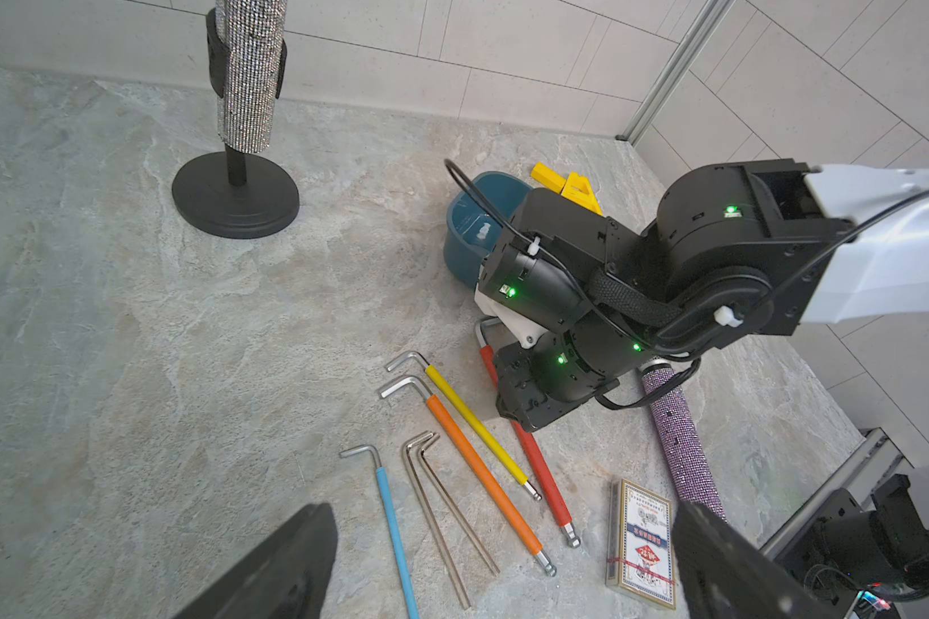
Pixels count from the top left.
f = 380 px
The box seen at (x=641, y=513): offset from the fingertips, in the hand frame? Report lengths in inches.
5.0 inches right, 9.8 inches down, 6.8 inches forward
